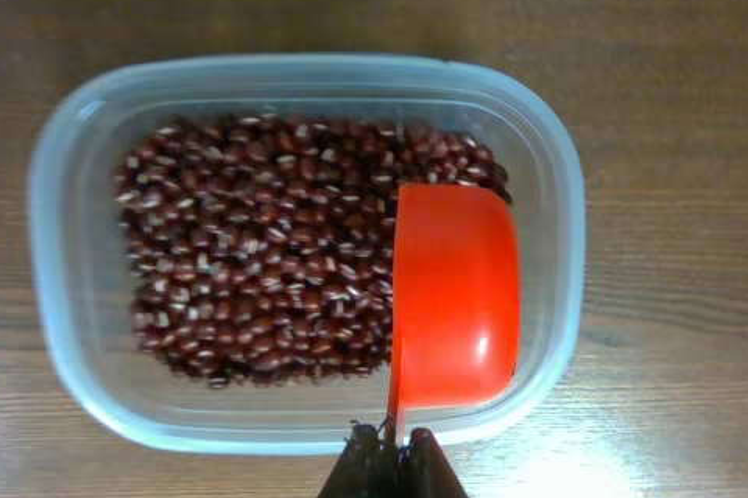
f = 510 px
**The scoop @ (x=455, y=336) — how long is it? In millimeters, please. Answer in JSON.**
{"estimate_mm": 55}

